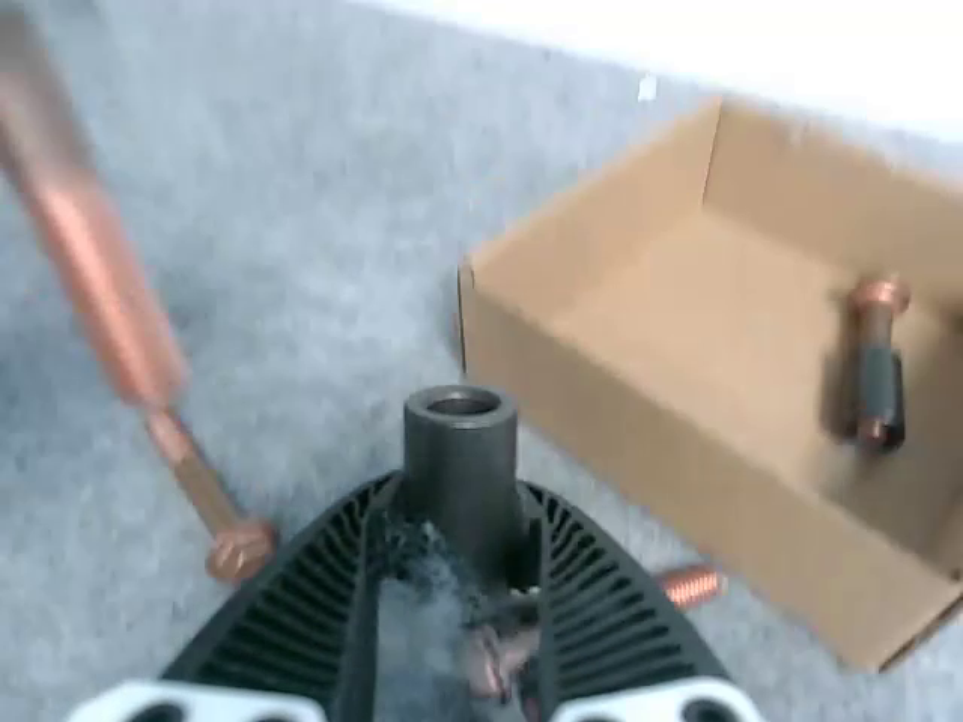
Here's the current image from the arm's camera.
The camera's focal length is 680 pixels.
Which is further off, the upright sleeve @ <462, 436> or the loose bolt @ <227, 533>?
Measured from the camera, the farther of the upright sleeve @ <462, 436> and the loose bolt @ <227, 533> is the loose bolt.
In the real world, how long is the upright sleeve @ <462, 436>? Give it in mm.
The length of the upright sleeve @ <462, 436> is about 31 millimetres.
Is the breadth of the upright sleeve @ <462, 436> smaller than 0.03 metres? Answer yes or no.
yes
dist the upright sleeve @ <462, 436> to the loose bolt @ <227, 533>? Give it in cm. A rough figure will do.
In the real scene, the upright sleeve @ <462, 436> and the loose bolt @ <227, 533> are separated by 11 centimetres, point to point.
